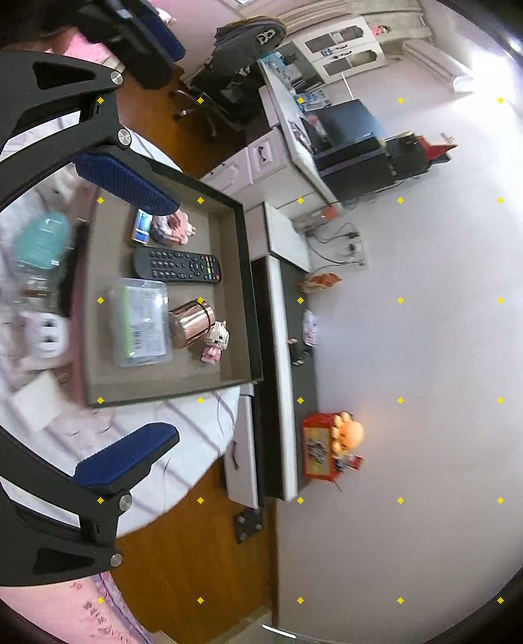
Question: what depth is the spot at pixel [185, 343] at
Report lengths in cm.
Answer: I'd say 27.3 cm.

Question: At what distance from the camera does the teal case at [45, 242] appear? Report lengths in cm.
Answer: The depth is 16.8 cm.

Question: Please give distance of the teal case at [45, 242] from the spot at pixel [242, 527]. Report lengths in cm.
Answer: Somewhere around 169.1 cm.

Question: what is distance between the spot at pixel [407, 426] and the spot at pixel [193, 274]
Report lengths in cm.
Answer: It's about 123.7 cm.

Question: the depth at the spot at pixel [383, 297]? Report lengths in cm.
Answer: About 113.8 cm.

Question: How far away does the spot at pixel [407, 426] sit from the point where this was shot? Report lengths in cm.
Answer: Around 96.5 cm.

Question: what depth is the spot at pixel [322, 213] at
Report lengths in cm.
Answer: It's roughly 125.2 cm from the lens.

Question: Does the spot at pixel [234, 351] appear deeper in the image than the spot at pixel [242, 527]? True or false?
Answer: false

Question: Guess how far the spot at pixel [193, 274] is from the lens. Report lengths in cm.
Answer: I'd estimate 32.9 cm.

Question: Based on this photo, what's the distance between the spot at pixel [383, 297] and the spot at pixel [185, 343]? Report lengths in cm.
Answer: Close to 116.6 cm.

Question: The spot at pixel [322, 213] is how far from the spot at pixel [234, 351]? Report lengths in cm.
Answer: It comes to 117.2 cm.

